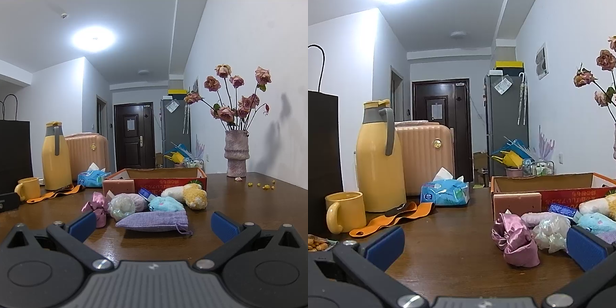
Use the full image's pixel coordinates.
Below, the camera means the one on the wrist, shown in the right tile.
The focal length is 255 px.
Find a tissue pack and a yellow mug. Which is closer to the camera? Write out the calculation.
Tissue pack: at (445, 193), depth ≈ 71.9 cm
Yellow mug: at (346, 212), depth ≈ 49.9 cm
Comparison: 49.9 < 71.9
Closer to the camera: yellow mug
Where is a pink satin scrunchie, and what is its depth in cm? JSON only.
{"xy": [515, 239], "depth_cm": 35.8}
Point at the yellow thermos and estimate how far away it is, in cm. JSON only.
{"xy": [380, 159], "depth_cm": 65.3}
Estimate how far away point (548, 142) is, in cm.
267.4
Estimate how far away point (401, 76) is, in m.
4.338
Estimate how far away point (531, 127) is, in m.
3.342
